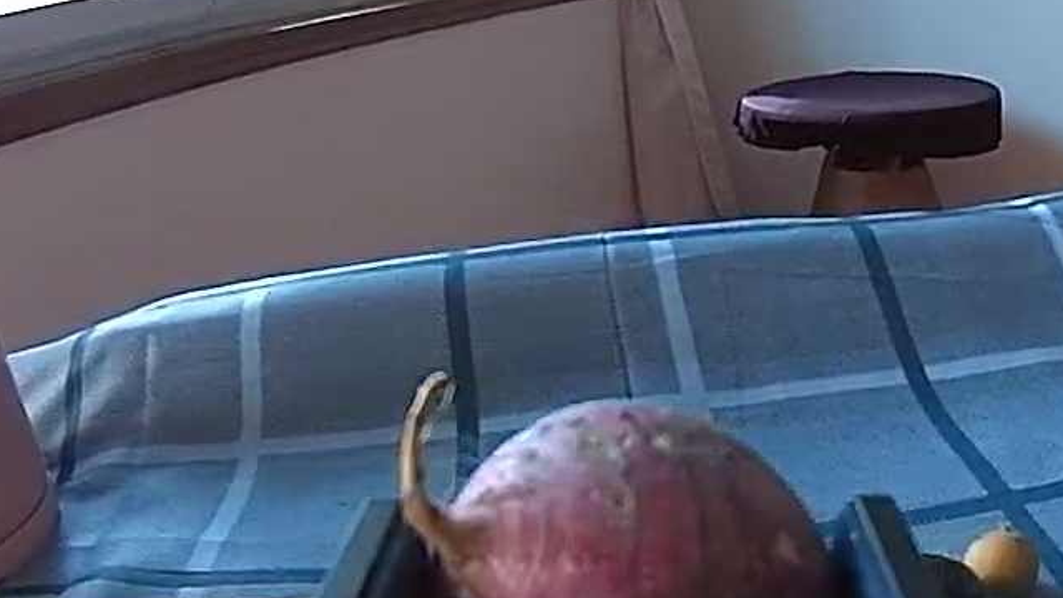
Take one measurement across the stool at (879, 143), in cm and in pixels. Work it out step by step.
Real span ≈ 54.5 cm
Opposite edges: (751, 143), (999, 143)
Apparent span = 999 − 751 = 248 px
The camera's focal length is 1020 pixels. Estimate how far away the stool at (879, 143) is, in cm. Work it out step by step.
Distance from the camera = focal length × real span / apparent span = 1020 × 54.5 / 248 = 224.2 cm
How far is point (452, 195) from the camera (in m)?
1.932
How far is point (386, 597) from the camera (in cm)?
9.8
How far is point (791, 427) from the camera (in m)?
0.435
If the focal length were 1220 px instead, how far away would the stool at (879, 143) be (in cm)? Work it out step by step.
Distance from the camera = focal length × real span / apparent span = 1220 × 54.5 / 248 = 268.1 cm
